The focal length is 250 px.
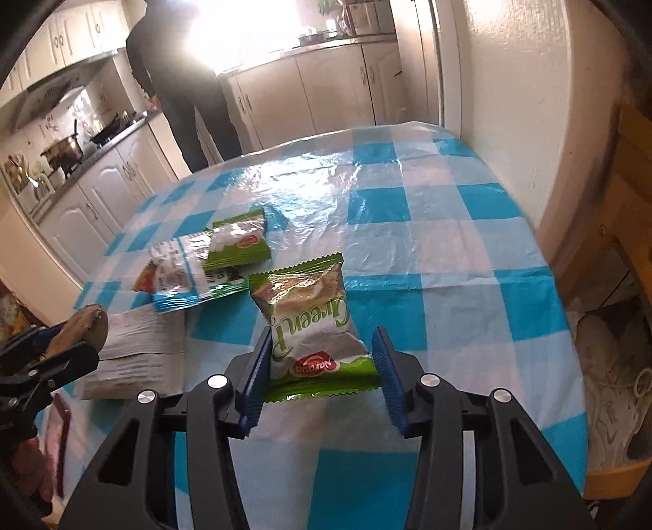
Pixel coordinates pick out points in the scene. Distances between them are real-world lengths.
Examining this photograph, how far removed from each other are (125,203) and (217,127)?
805mm

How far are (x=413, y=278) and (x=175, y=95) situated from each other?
153.5 cm

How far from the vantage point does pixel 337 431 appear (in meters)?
0.11

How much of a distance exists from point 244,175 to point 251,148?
154.5cm

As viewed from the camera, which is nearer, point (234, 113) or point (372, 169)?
point (372, 169)

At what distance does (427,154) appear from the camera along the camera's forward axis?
267 millimetres

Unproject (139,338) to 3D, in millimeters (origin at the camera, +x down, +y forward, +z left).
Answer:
(54, 152, 149)

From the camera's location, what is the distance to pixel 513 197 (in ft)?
0.65

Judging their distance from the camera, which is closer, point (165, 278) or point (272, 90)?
point (165, 278)

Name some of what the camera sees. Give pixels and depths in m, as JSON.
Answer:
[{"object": "checked tablecloth", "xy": [428, 244], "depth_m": 0.179}, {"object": "green snack wrapper", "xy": [313, 321], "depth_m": 0.113}]

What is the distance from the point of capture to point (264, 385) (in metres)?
0.09

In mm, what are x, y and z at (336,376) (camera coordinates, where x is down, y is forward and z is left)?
(45, 98, -4)

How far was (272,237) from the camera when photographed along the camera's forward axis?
222 mm

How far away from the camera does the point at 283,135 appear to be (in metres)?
1.54

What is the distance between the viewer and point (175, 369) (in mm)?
149

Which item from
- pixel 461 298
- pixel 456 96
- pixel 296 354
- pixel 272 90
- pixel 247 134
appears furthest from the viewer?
pixel 247 134

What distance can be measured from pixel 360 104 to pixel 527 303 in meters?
1.65

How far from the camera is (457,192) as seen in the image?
0.697ft
